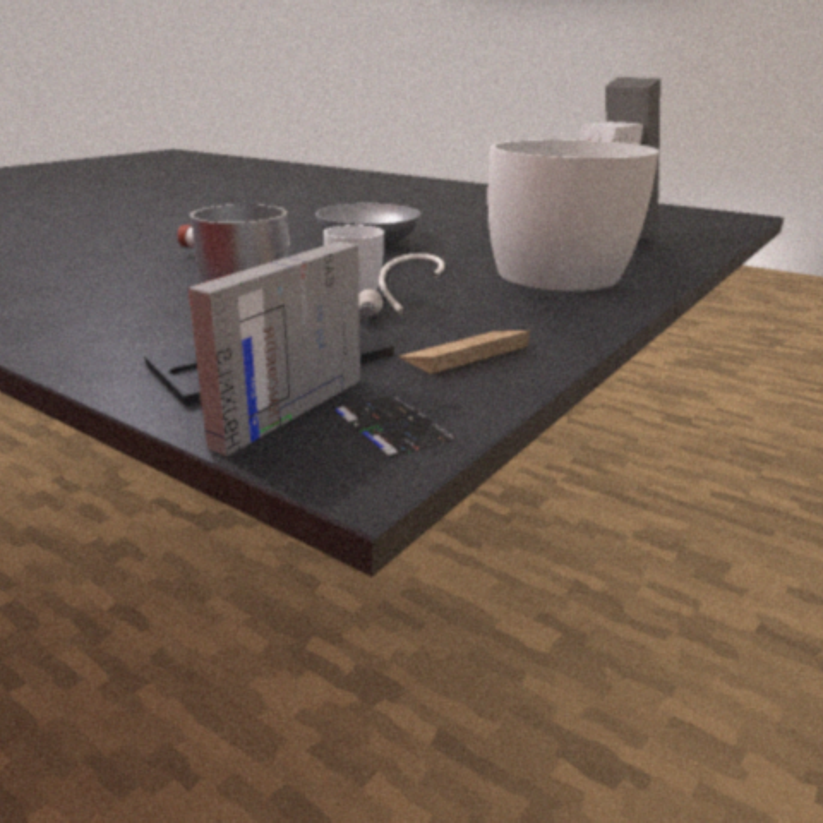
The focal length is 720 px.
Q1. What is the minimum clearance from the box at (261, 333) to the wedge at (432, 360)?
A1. 2.4 inches

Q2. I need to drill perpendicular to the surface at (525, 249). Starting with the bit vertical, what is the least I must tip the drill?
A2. 78 deg

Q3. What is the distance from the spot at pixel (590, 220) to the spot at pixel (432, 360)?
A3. 12.0 inches

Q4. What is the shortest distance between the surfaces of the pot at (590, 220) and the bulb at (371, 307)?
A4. 7.5 inches

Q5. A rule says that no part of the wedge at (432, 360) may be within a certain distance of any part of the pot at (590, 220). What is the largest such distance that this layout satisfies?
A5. 6.4 inches

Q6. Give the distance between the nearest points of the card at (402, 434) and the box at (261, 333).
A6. 0.7 inches

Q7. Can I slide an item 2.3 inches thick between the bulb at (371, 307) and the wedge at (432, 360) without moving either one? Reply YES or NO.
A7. YES

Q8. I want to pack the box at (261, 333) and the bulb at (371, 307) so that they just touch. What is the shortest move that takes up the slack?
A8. 5.3 inches

